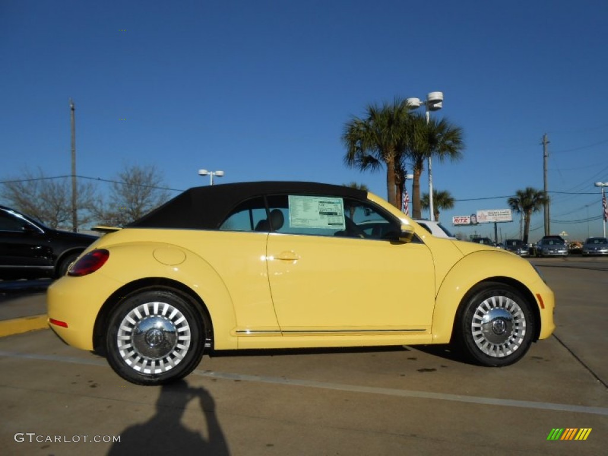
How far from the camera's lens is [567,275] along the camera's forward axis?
46.9 feet

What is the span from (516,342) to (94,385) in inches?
141

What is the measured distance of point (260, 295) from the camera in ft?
12.7

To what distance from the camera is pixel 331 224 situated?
4219 millimetres

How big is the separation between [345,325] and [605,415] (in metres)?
1.90

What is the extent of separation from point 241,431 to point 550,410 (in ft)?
6.99

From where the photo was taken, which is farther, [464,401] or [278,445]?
[464,401]

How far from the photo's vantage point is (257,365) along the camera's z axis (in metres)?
4.42

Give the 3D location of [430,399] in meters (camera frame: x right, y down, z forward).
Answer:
(0.94, 1.27, 3.57)

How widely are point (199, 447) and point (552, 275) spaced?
14.3 m

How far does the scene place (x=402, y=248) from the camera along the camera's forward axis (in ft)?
13.7

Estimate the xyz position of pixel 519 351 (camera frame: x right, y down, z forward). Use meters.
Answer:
(1.91, 1.09, 4.26)

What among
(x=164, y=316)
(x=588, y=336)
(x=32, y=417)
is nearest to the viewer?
(x=32, y=417)

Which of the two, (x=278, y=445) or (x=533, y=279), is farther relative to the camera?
(x=533, y=279)

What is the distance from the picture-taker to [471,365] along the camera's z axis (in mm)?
4379

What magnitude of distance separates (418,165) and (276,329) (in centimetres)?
1518

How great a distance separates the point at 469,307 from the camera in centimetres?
418

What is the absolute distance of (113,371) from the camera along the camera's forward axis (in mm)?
4129

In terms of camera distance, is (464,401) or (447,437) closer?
(447,437)

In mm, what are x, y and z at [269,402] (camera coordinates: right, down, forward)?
(-252, 1263, 3492)

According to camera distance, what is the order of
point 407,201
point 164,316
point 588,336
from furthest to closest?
point 407,201 → point 588,336 → point 164,316

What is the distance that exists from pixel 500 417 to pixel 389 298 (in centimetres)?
121

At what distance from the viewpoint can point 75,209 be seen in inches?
1070
